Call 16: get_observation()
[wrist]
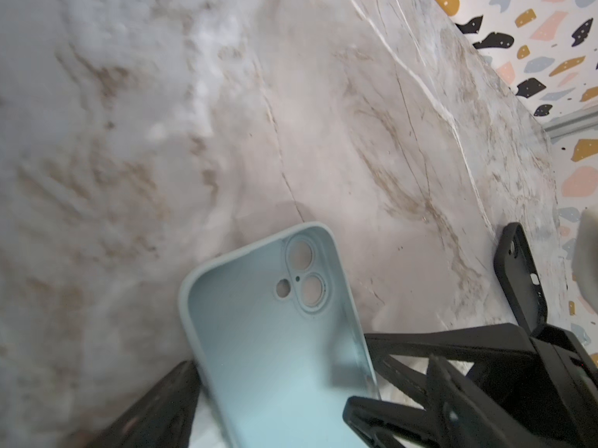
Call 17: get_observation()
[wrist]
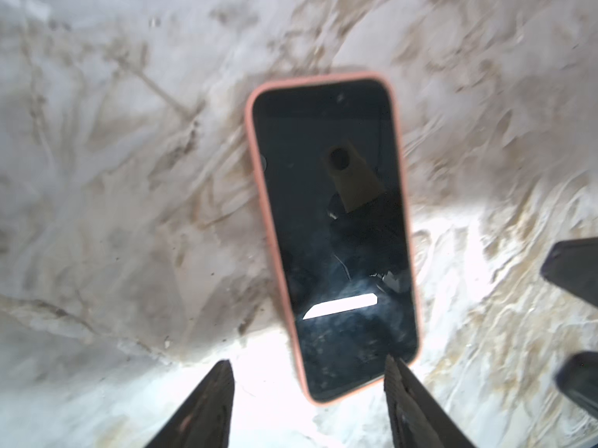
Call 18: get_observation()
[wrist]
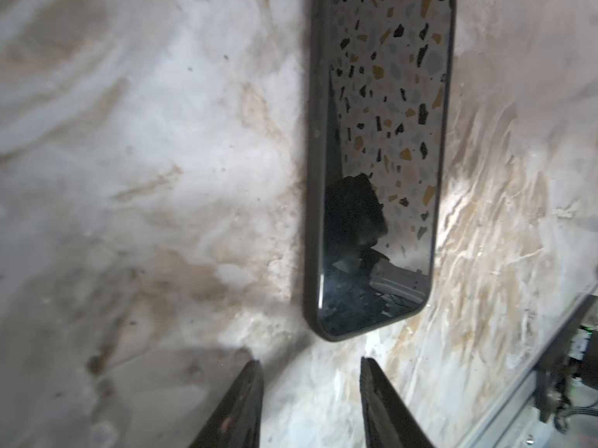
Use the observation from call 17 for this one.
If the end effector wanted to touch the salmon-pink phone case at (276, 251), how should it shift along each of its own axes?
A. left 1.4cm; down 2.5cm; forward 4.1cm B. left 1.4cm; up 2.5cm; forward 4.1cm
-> B
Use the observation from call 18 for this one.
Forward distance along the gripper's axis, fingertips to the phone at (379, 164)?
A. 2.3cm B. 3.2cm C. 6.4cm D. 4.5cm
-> D
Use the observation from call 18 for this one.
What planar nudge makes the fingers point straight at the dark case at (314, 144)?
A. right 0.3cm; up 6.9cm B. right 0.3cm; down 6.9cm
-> A
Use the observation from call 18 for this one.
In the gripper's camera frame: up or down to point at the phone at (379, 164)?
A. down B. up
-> B
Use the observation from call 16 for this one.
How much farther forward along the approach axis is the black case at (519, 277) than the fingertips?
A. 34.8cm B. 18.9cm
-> B
